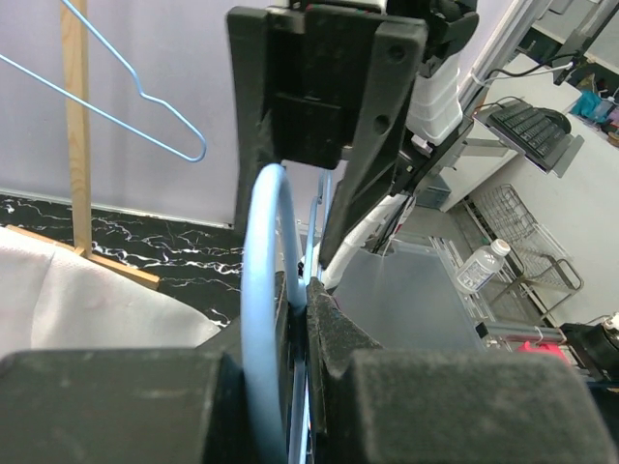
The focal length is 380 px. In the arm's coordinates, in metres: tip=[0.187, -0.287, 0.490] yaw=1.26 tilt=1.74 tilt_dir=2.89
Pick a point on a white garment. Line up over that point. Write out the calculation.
White garment: pixel (61, 300)
Spot straight below the gripper: below the image
Error right in the image ≈ -0.107 m
Error up in the image ≈ 0.032 m
Image right, in the arm's axes = (cos(yaw), sin(yaw)) = (cos(1.26), sin(1.26)) = (0.306, 0.952)
Image up, in the arm's axes = (-sin(yaw), cos(yaw)) = (-0.952, 0.306)
Move = error right * image right + error up * image up = -0.107 * (0.306, 0.952) + 0.032 * (-0.952, 0.306) = (-0.063, -0.092) m
New position = tip + move = (0.187, -0.287) + (-0.063, -0.092) = (0.124, -0.379) m
Length of the move = sqrt((-0.063)^2 + (-0.092)^2) = 0.112 m
Lined up already (within 0.02 m)? 0.112 >= 0.02, so no
